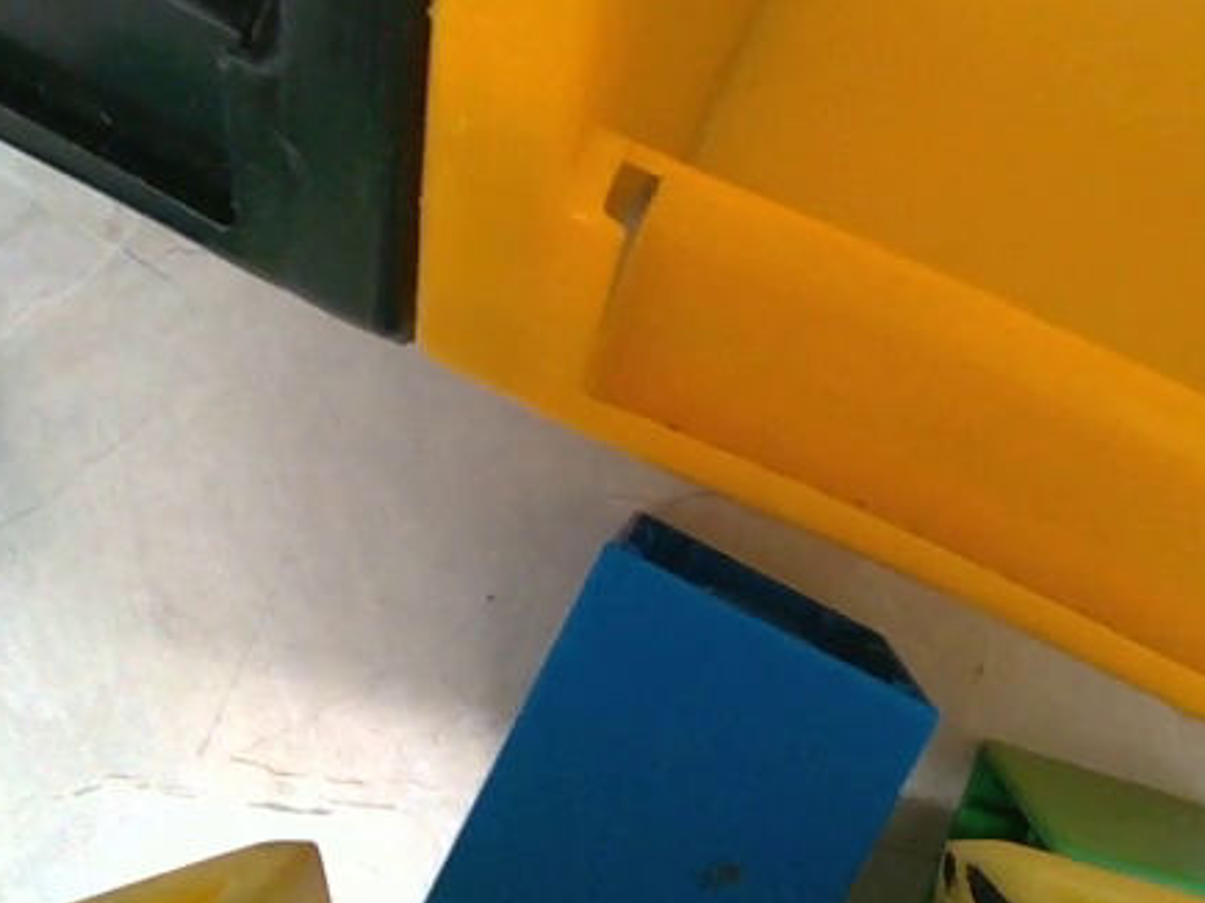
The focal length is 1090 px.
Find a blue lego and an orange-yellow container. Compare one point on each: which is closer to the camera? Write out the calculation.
Blue lego: pixel (674, 824), depth ≈ 9.0 cm
Orange-yellow container: pixel (1012, 200), depth ≈ 11.3 cm
Comparison: 9.0 < 11.3
Closer: blue lego
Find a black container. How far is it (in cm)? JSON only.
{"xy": [250, 117], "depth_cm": 7.5}
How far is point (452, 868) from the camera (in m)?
0.092
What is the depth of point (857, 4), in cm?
11.2
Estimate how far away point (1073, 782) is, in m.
0.115
